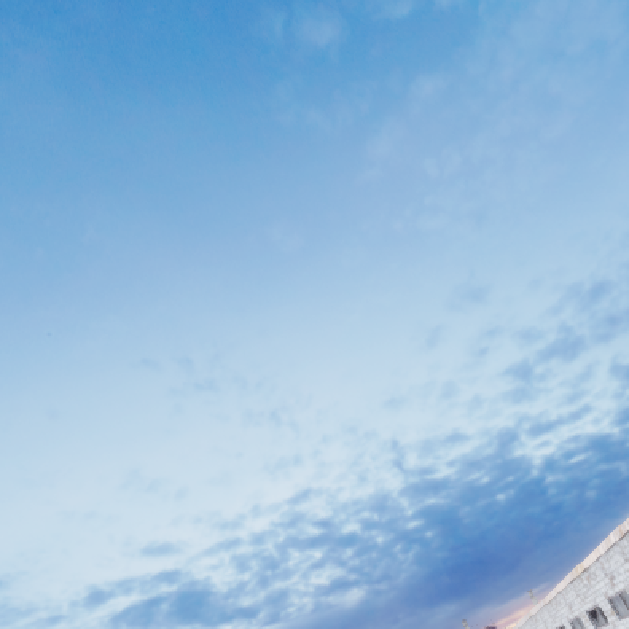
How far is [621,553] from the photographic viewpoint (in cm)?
1836

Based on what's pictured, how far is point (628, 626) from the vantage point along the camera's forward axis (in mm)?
19814

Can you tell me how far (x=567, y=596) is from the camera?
26.6 metres

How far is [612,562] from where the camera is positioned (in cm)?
1947
